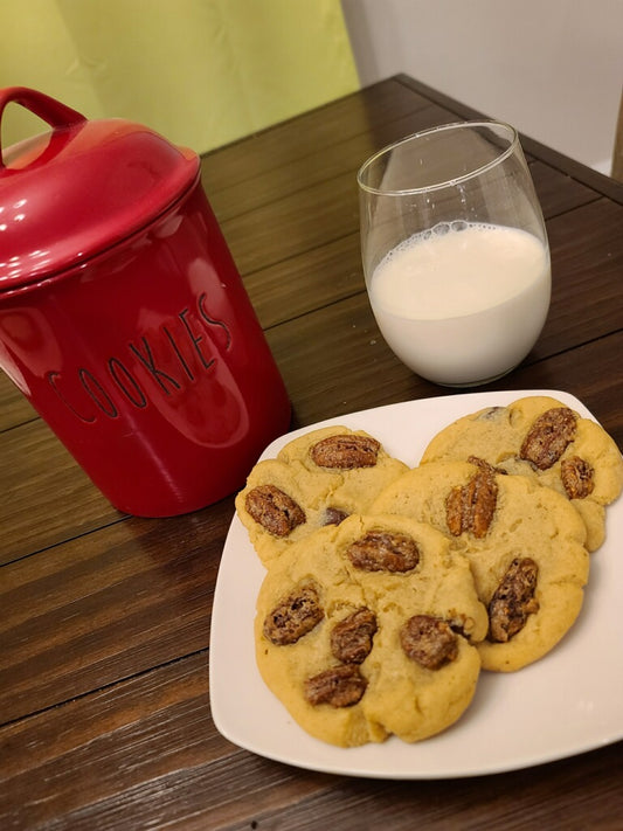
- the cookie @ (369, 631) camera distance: 0.41 meters
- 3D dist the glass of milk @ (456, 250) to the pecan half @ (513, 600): 0.18 meters
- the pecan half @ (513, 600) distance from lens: 0.40 meters
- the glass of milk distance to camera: 0.51 meters
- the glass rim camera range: 0.51 meters
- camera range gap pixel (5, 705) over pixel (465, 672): 0.08 meters
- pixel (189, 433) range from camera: 0.49 meters
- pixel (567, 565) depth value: 0.41 meters
